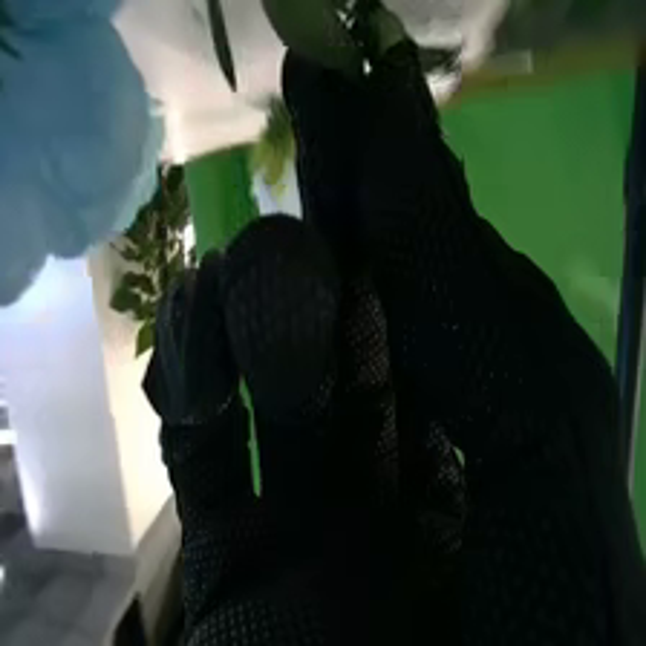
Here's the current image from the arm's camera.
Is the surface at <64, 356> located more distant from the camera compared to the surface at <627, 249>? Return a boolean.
true
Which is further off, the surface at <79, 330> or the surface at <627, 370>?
The surface at <79, 330> sits farther back.
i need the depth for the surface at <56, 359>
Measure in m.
I'd estimate 2.51 m.
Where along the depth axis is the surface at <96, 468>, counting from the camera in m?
2.63 m, roughly.
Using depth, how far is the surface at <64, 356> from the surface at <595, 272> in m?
About 3.17 m.
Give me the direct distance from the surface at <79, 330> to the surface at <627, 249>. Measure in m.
Just about 3.06 m.
